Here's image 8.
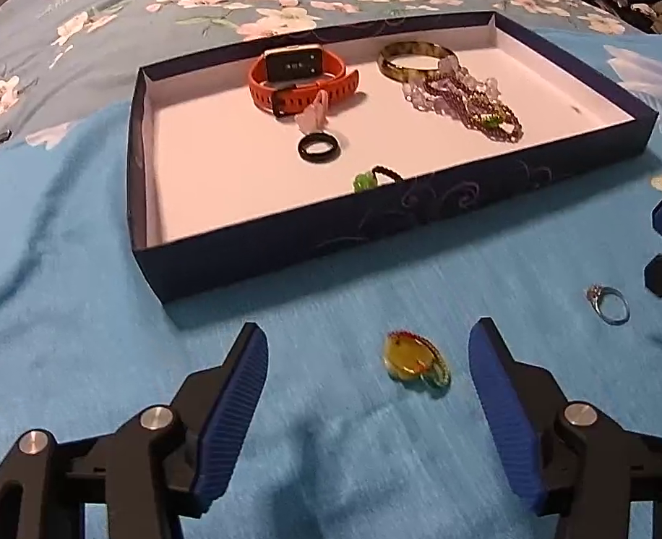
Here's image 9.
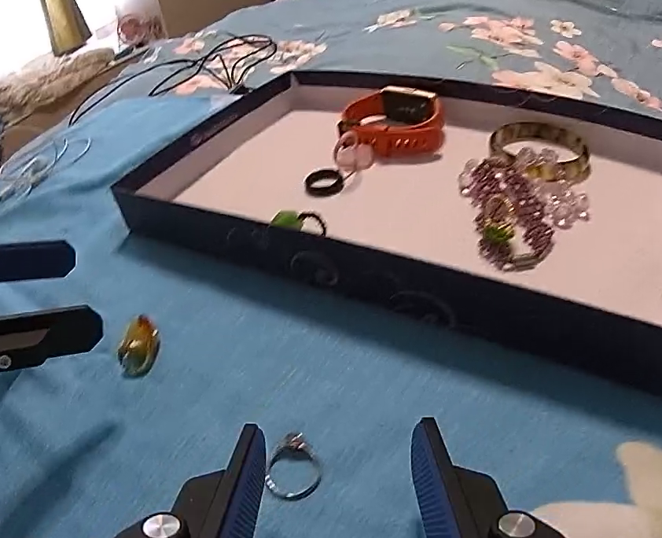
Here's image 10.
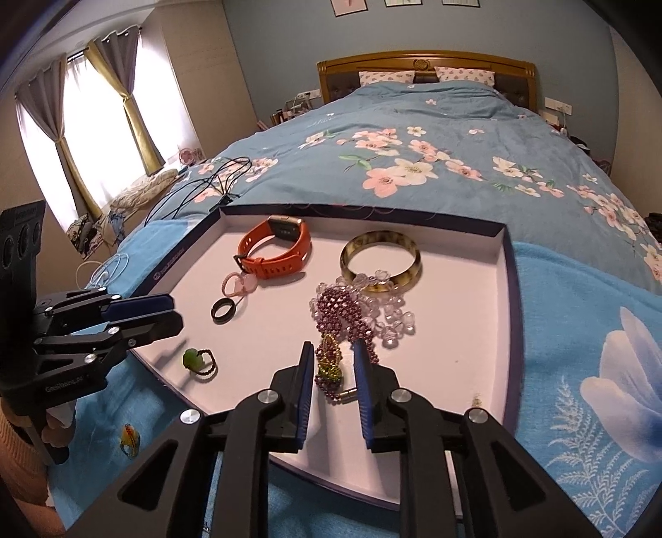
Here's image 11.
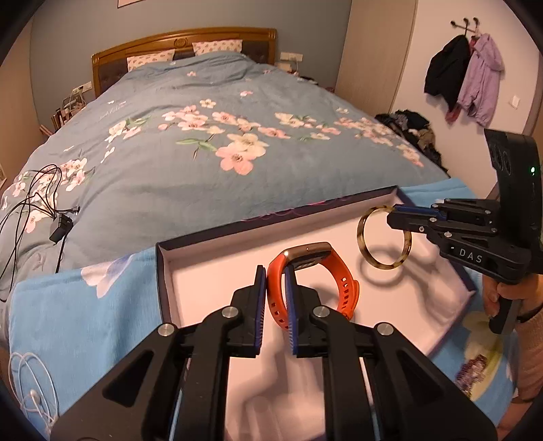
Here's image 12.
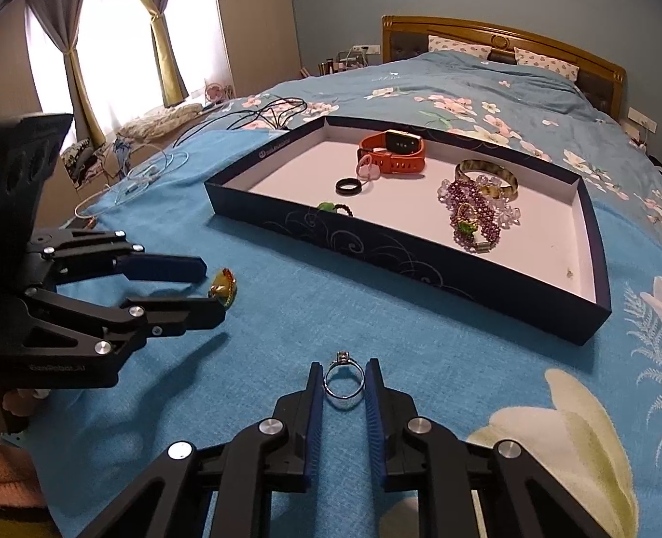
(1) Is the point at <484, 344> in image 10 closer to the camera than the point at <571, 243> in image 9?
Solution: yes
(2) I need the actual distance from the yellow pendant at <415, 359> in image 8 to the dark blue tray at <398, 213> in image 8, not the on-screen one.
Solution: around 6.7 cm
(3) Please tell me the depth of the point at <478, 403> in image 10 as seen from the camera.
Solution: around 10.8 cm
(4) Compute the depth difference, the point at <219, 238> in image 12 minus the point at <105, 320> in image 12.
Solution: around 12.4 cm
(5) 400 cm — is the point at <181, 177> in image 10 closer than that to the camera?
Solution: yes
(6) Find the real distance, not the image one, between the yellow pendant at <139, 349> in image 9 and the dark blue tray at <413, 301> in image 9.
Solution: around 11.2 cm
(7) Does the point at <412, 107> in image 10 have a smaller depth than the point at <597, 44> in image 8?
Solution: no
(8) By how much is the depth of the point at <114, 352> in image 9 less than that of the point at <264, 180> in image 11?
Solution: 18.1 cm
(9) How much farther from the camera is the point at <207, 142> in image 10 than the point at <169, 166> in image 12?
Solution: 155.5 cm
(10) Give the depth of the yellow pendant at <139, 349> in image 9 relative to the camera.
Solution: around 18.7 cm
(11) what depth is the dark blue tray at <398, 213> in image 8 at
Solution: around 18.7 cm
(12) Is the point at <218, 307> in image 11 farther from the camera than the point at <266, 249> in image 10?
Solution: no
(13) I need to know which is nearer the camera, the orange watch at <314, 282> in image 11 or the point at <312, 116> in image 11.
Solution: the orange watch at <314, 282> in image 11
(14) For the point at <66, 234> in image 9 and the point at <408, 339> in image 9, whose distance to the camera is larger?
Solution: the point at <66, 234> in image 9
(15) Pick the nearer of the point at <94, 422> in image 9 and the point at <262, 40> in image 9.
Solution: the point at <94, 422> in image 9
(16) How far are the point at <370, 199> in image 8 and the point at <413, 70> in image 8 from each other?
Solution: around 15.7 cm
